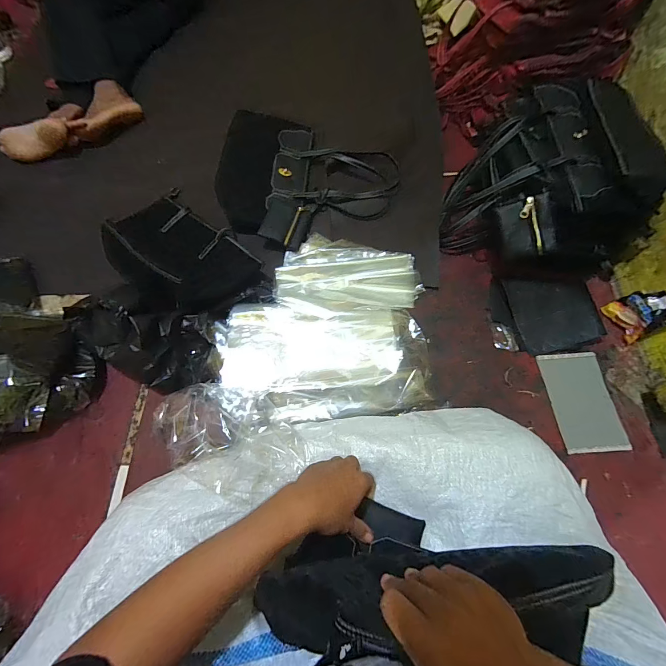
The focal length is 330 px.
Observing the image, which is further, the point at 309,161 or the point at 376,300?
the point at 309,161

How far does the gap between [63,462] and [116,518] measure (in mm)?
317

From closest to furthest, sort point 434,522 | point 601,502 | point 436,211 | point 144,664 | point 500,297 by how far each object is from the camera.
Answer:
point 144,664, point 434,522, point 601,502, point 500,297, point 436,211

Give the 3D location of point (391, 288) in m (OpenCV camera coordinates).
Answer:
(0.140, -0.106, 0.788)

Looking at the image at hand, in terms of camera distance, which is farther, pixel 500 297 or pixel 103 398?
pixel 500 297

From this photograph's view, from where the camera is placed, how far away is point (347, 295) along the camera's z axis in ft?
2.557

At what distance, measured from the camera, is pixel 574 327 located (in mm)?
749

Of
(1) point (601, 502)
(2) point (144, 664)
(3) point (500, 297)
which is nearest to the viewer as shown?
(2) point (144, 664)

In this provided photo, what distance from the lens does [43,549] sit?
568 millimetres

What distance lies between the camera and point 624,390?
0.717m

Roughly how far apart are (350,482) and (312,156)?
892 mm

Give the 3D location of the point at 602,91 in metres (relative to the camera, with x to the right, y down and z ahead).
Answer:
(0.603, -0.540, 0.737)

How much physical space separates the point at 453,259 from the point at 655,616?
2.224 feet

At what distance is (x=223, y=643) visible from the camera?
0.354 metres

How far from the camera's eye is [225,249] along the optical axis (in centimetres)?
74.4

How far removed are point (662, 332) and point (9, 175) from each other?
1848 millimetres

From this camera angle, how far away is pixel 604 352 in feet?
2.433

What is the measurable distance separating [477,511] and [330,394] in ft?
1.062

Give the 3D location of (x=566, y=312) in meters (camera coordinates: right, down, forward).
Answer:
(0.529, -0.047, 0.746)

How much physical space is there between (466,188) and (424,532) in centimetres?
75.9

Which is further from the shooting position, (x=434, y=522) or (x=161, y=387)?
(x=161, y=387)

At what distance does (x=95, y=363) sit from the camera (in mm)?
687

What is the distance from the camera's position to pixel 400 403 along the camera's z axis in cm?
67.9
